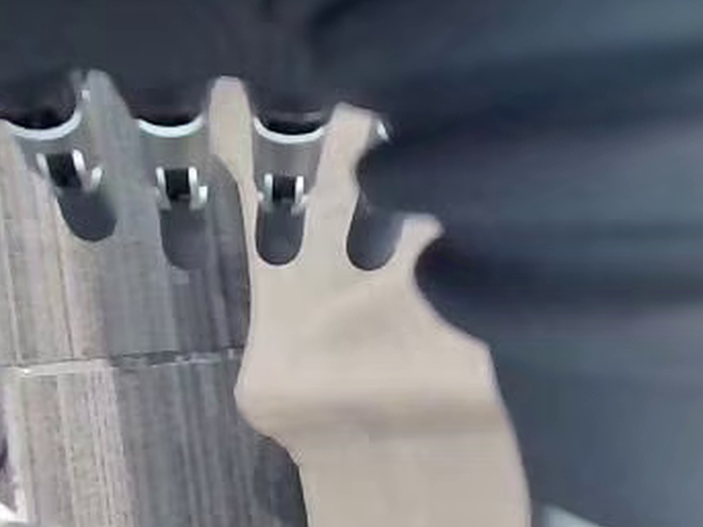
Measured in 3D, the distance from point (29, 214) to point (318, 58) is 61.6 cm.
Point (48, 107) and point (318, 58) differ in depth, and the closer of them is point (318, 58).
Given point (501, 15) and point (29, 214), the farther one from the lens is point (29, 214).
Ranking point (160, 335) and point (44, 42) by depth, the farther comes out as point (160, 335).
